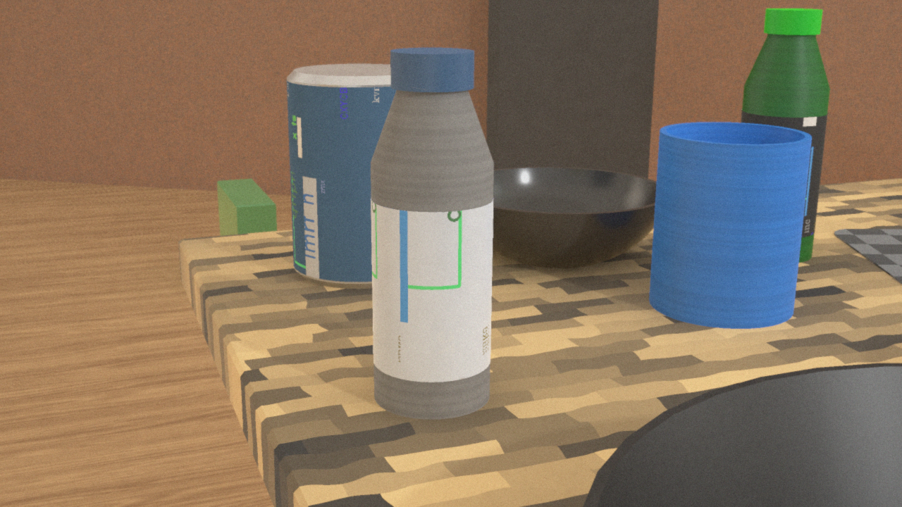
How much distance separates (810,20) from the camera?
0.548 meters

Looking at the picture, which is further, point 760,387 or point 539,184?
point 539,184

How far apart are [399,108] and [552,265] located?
220 millimetres

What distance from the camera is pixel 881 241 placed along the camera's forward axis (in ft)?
2.033

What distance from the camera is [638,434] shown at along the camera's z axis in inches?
10.36

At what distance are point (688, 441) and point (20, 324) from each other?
220.6cm

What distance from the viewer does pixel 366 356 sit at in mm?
435

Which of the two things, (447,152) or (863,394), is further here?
(447,152)

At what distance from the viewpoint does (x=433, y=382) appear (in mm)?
371

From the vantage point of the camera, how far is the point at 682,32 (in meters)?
3.064

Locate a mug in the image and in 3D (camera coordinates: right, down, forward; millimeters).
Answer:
[728, 223], at (126, -14, 459)

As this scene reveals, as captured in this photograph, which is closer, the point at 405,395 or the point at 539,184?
the point at 405,395

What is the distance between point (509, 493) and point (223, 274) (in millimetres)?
276

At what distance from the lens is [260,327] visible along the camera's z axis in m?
0.469

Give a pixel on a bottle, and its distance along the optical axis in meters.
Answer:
(432, 241), 0.356 meters

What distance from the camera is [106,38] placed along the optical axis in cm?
349.2

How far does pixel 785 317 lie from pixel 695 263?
0.176ft

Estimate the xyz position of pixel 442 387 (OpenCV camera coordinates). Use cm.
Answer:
(-0.3, 5.0, 37.2)

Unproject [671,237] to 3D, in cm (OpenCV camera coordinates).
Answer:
(10.4, -0.8, 47.8)
